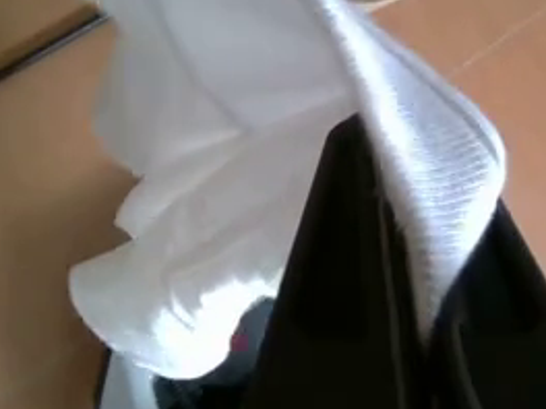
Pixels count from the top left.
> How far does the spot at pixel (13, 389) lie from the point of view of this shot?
roughly 127 cm
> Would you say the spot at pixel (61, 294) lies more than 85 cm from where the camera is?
yep
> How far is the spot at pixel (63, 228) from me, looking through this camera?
roughly 128 cm
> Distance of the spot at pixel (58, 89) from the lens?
roughly 127 cm
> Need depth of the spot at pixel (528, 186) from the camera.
roughly 149 cm
